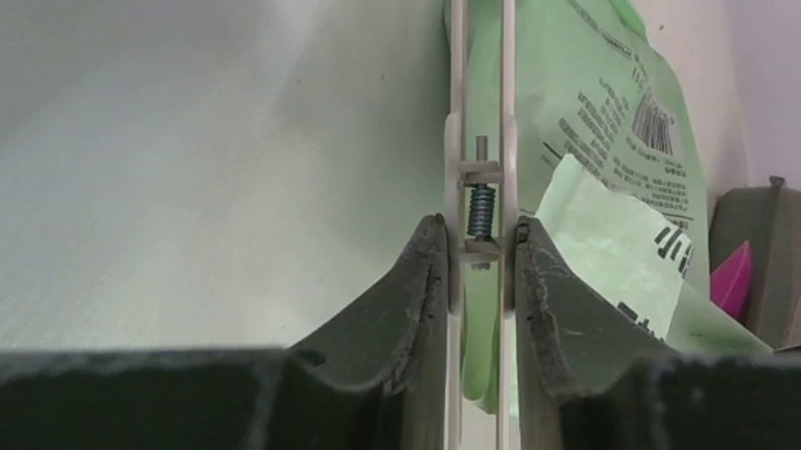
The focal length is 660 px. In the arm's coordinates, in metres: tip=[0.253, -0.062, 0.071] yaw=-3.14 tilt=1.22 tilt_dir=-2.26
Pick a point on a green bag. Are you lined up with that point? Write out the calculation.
Green bag: pixel (599, 96)
Where the gripper would land if lowered vertically: (274, 210)
Gap right in the picture ≈ 0.117 m
Gap up in the picture ≈ 0.032 m
Picture right, in the arm's axes = (cos(yaw), sin(yaw)) = (cos(-3.14), sin(-3.14)) = (-1.000, -0.002)
Picture up, in the arm's axes = (-sin(yaw), cos(yaw)) = (0.002, -1.000)
Move = gap right × picture right + gap up × picture up = 0.117 × (-1.000, -0.002) + 0.032 × (0.002, -1.000) = (-0.117, -0.032) m
Target = tip + move = (0.253, -0.062) + (-0.117, -0.032) = (0.136, -0.094) m
Distance to move = √((-0.117)² + (-0.032)²) = 0.121 m
Lined up (within 0.02 m)? 0.121 ≥ 0.02, so no
